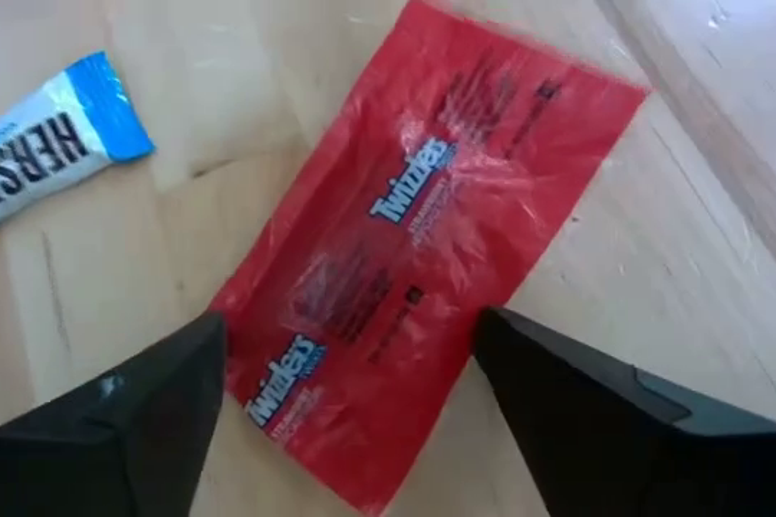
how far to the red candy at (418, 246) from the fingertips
Roughly 24 mm.
